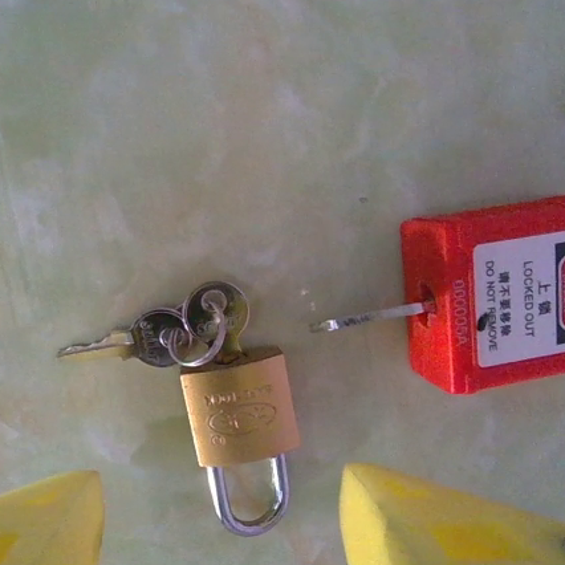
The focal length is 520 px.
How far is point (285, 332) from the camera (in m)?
0.129
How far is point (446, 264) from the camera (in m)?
0.108
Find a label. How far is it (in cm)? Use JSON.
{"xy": [536, 284], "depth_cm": 11.1}
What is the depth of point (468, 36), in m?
0.121
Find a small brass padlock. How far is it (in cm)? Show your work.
Position in the image: (239, 403)
Endpoints: (198, 454), (298, 432)
Size in the image = sqrt((298 - 198)^2 + (454 - 432)^2) = 102 px
Actual size: about 2.4 cm
Depth = focal length * actual size / size in the image = 520 * 2.4 / 102 = 12.2 cm
